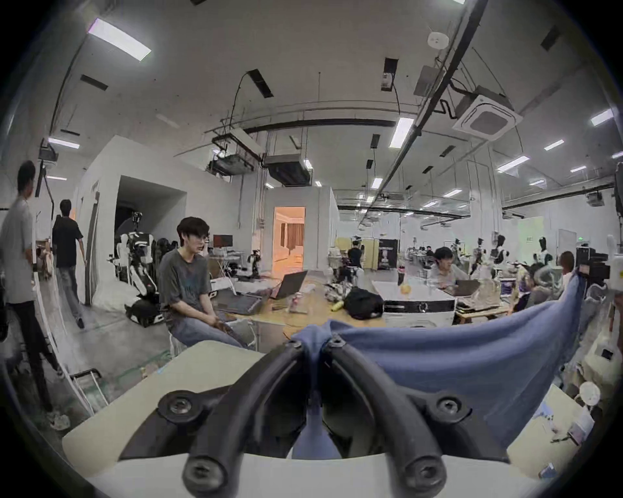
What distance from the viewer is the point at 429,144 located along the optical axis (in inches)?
217.31

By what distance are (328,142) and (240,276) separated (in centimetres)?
598.1

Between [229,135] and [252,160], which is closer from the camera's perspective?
[229,135]

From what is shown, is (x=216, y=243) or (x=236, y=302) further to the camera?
(x=216, y=243)

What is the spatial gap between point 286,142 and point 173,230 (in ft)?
17.286

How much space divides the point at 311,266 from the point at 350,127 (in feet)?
16.714

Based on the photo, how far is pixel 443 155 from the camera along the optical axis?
5.905 m

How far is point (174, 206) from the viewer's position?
3905mm

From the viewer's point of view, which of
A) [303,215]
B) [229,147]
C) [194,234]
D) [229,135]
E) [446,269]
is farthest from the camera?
[303,215]

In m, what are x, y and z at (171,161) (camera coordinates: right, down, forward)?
(-3.357, -2.109, 3.258)

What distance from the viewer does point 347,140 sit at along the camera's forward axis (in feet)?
20.581

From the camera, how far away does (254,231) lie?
19.449 feet

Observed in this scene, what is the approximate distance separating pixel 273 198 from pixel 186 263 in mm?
5531

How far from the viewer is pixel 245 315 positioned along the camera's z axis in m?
1.000

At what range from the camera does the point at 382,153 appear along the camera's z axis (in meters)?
6.846

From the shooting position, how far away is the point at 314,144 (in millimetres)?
6648

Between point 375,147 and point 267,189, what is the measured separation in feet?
15.349

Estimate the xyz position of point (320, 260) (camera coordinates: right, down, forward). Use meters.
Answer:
(0.287, 0.365, 6.219)

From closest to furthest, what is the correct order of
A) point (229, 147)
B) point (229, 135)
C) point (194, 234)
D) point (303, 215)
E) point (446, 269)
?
point (194, 234) → point (446, 269) → point (229, 135) → point (229, 147) → point (303, 215)

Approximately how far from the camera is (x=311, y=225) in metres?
6.217

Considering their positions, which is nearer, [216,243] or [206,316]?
[206,316]

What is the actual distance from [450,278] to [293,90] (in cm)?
545.2

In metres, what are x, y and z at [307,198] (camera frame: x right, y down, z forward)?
(-0.143, -1.764, 6.214)
